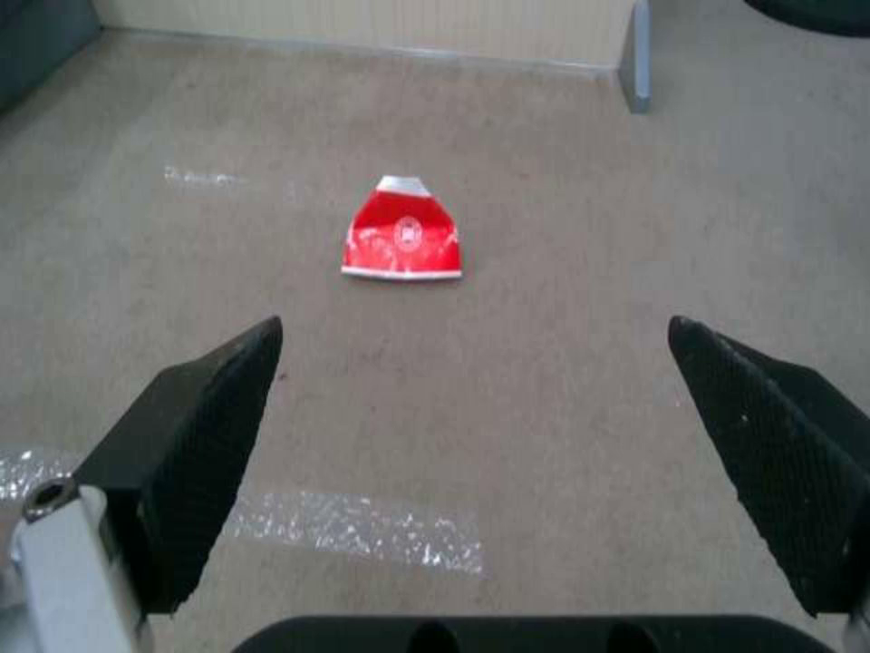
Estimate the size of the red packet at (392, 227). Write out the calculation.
Actual size ≈ 14.9 cm
Edge pixels: (351, 225), (457, 232)
Size in the image = √((457 − 351)² + (232 − 225)²) = 106 px
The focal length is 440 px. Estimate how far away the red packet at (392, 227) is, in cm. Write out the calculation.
Distance from the camera = focal length × actual size ÷ size in the image = 440 × 14.9 ÷ 106 = 61.8 cm
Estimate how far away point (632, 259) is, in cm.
62.0
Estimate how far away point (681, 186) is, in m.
0.72
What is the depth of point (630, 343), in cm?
53.8
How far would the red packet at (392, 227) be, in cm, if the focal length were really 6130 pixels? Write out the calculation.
Distance from the camera = focal length × actual size ÷ size in the image = 6130 × 14.9 ÷ 106 = 861.7 cm
